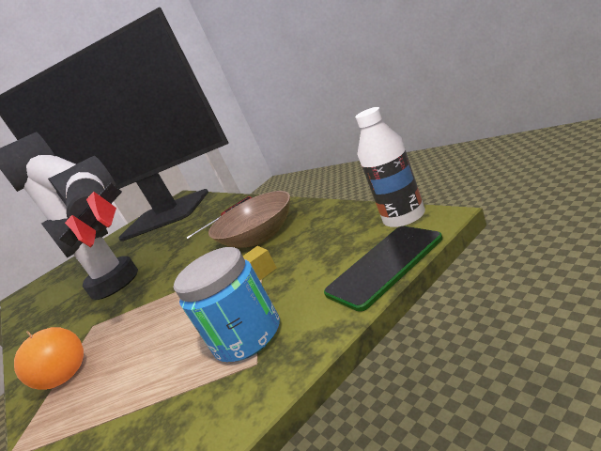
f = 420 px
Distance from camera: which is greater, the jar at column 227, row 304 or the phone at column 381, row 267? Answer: The phone
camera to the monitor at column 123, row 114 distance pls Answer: 97.8 centimetres
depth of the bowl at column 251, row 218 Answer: 75.3 centimetres
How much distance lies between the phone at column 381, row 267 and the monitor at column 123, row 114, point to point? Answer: 78.6 centimetres
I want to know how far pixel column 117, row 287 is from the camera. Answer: 75.1 centimetres
